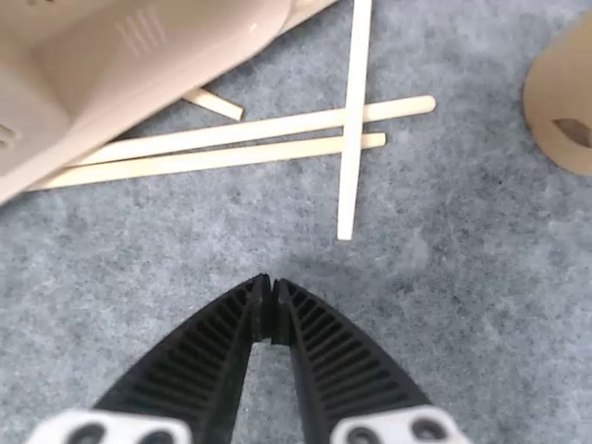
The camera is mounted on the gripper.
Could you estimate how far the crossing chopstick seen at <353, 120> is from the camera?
5.4 inches.
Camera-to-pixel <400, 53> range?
5.8 inches.
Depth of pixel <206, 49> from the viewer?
5.2 inches.
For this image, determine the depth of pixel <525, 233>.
5.7 inches.
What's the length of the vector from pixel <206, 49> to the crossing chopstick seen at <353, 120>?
2.0 inches.
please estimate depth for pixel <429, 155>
5.7 inches.
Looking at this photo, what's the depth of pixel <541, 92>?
5.4 inches.
